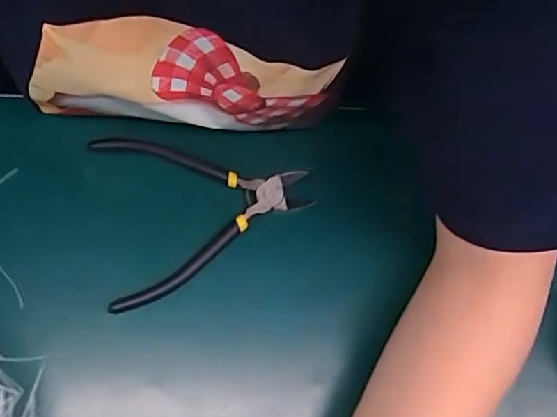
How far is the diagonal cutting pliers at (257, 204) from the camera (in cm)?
38.0
